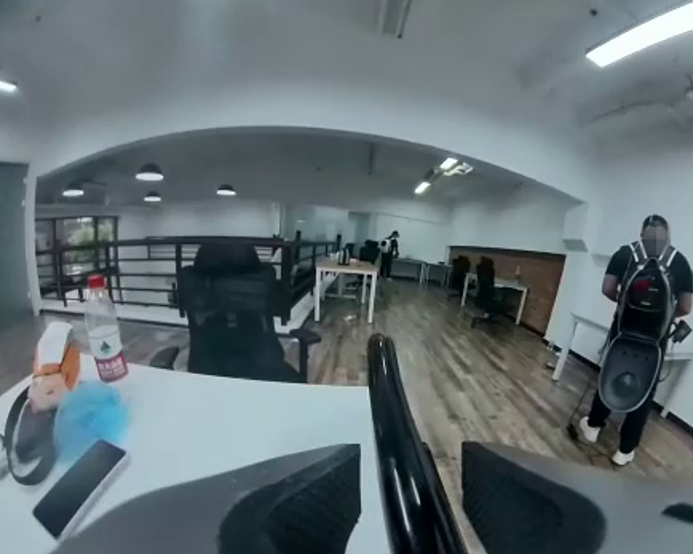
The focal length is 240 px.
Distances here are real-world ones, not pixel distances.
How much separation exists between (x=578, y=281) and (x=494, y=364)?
1.838 m

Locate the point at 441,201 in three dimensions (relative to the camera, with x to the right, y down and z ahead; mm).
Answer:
(2279, -1962, 5757)

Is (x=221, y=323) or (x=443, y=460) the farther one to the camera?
(x=221, y=323)

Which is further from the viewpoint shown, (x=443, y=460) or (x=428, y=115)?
(x=428, y=115)

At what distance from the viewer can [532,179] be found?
2.302 metres

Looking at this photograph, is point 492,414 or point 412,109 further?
point 412,109

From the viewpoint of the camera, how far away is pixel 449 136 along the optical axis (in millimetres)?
2343

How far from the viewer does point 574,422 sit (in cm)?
110.5

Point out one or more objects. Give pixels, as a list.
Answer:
- backpack (642,331)

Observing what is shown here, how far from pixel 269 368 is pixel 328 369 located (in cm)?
85.8

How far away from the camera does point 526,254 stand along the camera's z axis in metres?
3.730

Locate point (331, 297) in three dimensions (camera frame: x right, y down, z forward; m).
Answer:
(-0.293, 0.388, 4.677)

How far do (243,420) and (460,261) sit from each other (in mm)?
5555

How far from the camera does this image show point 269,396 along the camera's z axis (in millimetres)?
471

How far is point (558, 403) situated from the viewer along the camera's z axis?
4.501ft

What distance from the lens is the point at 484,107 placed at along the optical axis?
2255 millimetres

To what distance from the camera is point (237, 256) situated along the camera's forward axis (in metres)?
1.412

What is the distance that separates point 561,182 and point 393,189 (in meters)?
3.988
